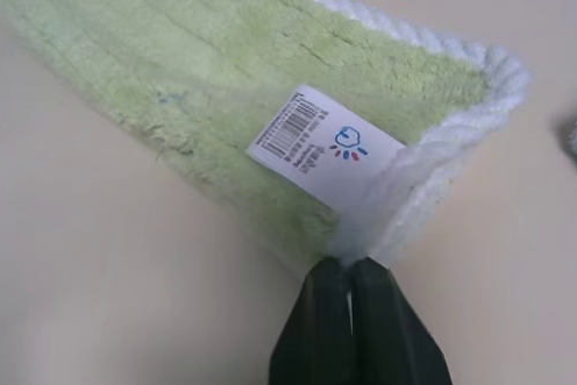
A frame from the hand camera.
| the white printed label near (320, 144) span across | 3.2 cm |
